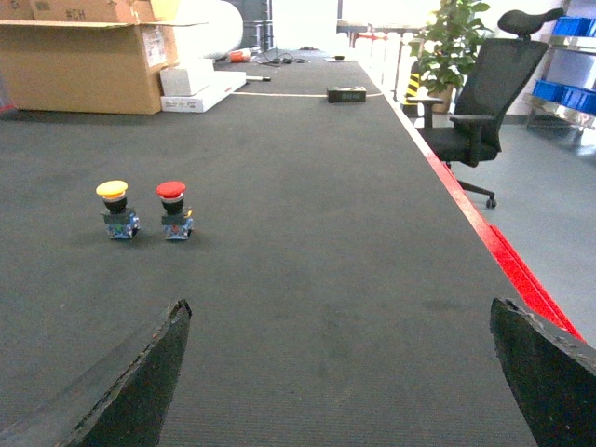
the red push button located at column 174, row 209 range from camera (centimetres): 52
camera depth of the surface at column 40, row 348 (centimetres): 37
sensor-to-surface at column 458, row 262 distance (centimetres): 51
